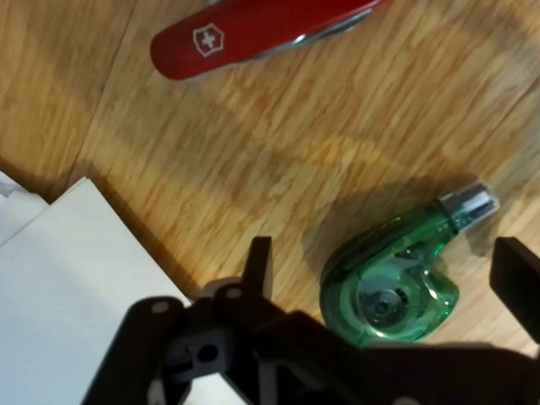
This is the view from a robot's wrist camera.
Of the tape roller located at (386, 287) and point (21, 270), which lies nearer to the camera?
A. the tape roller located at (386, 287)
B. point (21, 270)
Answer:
A
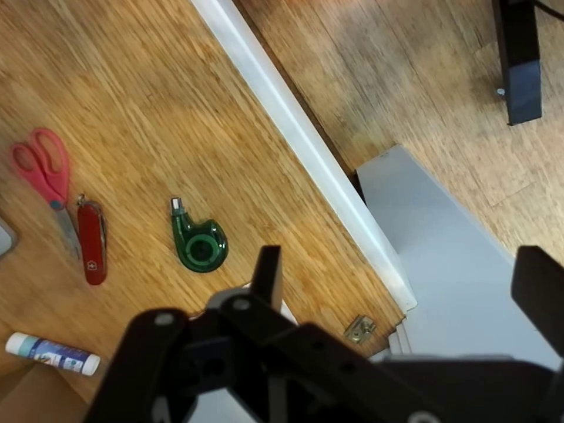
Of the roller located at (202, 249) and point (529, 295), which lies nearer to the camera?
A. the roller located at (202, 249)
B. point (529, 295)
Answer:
B
